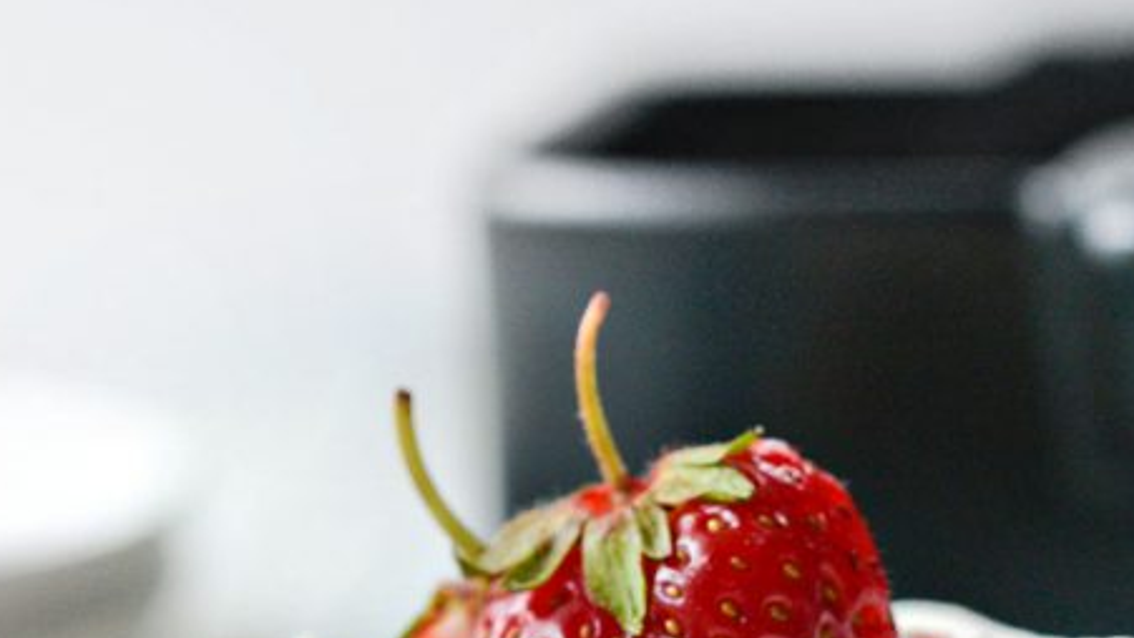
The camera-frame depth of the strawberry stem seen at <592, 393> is 40 cm.
